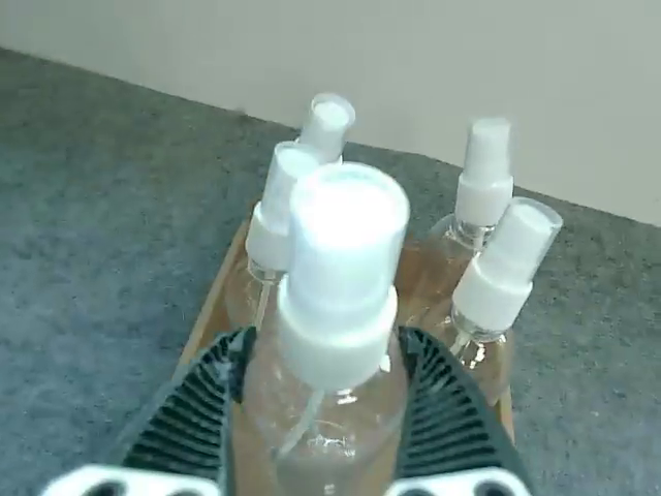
[request] The point at (220, 49) — depth? Give it in inches. No need to be exact. Number only.
[reply] 16
[request] What's the depth to the point at (390, 162)? Give it in inches. No need to be exact. Number only.
[reply] 16
[request] Is the distance from the camera to the point at (145, 178) greater than the distance to the point at (473, 204)? Return a boolean.
[reply] True
[request] Compute the depth of the point at (390, 396) in camera coordinates. Give it in inches. No need to be exact. Number only.
[reply] 4
